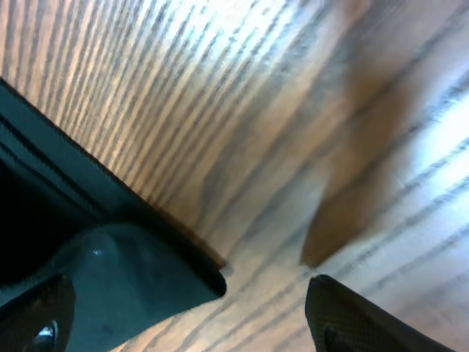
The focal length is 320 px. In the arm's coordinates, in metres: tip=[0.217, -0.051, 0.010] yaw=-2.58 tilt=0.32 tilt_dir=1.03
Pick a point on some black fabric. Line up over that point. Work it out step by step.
Black fabric: pixel (7, 211)
Where the gripper would land: (206, 243)
Gap right in the picture ~ -0.088 m
Gap up in the picture ~ -0.006 m, ignoring height (the point only appears above the landing spot because of the viewpoint)
Picture right, in the arm's axes = (cos(yaw), sin(yaw)) = (cos(-2.58), sin(-2.58)) = (-0.846, -0.533)
Picture up, in the arm's axes = (-sin(yaw), cos(yaw)) = (0.533, -0.846)
Move = gap right * picture right + gap up * picture up = -0.088 * (-0.846, -0.533) + (-0.006) * (0.533, -0.846) = (0.071, 0.052) m
Goal = tip + move = (0.217, -0.051) + (0.071, 0.052) = (0.288, 0.001) m
Length of the move = sqrt(0.071**2 + 0.052**2) = 0.088 m
Lined up to begin with (within 0.02 m)? 0.088 >= 0.02, so no
